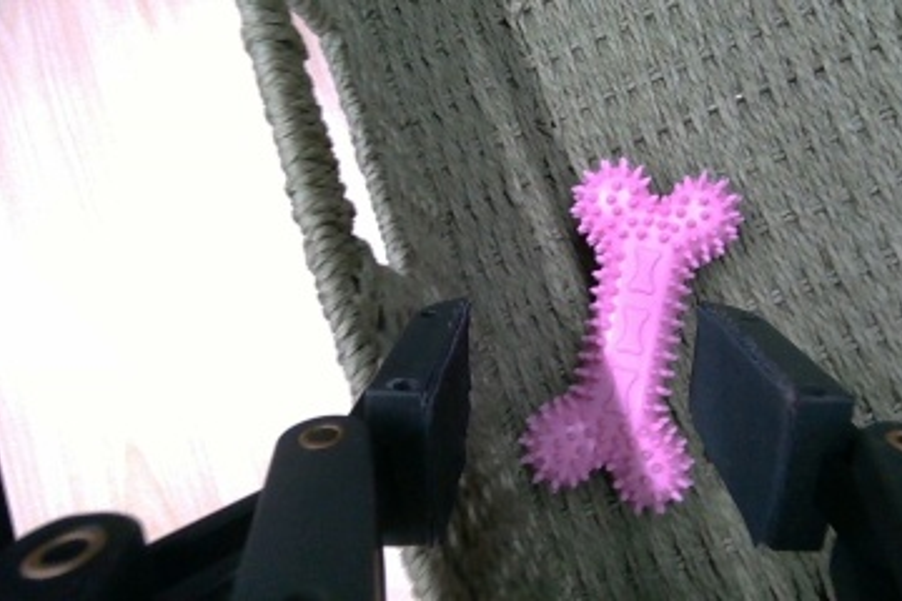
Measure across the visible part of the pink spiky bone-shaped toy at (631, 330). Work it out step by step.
Actual span ≈ 9.5 cm
Opposite edges: (606, 468), (657, 192)
Apparent span = √((657 - 606)² + (468 - 192)²) = 281 px
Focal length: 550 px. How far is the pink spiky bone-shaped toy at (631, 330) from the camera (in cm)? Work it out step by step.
Depth = focal length × actual span / apparent span = 550 × 9.5 / 281 = 18.6 cm
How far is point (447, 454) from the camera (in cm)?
8.2
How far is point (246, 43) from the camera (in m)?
0.117
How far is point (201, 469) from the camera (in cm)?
24.0
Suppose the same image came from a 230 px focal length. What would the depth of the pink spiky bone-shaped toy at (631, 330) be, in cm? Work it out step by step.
Depth = focal length × actual span / apparent span = 230 × 9.5 / 281 = 7.8 cm
